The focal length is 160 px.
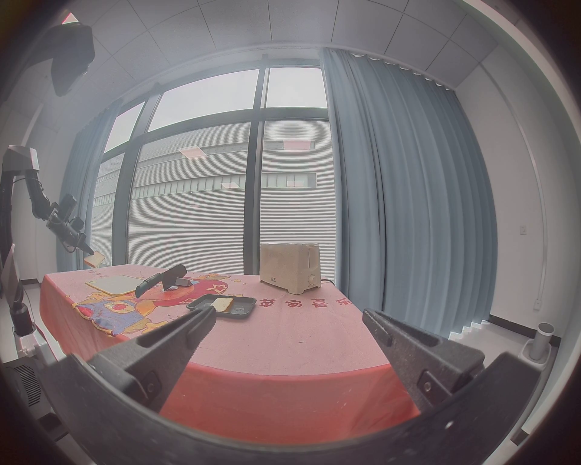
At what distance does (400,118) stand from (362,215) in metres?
0.970

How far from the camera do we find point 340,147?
95.2 centimetres

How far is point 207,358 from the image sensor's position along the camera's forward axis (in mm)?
182

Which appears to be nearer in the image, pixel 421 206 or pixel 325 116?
pixel 421 206

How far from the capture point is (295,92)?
1173mm

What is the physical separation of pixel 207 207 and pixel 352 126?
3.873 feet

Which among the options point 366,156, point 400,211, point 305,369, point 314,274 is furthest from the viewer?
point 400,211

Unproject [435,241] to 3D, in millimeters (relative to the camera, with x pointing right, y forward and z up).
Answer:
(1065, 911, -78)

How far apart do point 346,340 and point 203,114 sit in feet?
5.955

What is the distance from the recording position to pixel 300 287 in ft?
1.653

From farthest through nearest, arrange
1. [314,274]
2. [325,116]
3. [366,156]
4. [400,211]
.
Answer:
[325,116] > [400,211] > [366,156] > [314,274]

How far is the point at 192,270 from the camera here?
111.0cm

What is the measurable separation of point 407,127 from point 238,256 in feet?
5.441

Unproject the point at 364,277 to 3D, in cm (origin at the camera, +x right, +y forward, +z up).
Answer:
(42.7, 83.6, -26.5)

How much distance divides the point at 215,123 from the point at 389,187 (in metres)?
1.459

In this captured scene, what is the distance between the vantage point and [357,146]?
87.5 cm

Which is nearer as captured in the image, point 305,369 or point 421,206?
point 305,369

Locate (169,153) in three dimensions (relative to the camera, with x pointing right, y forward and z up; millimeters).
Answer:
(-1112, 1172, 717)

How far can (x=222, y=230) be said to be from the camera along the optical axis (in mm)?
1117

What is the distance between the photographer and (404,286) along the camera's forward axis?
899mm

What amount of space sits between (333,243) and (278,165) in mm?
687

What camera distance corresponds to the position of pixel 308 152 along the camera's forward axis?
3.684ft

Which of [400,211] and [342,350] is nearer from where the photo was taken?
[342,350]
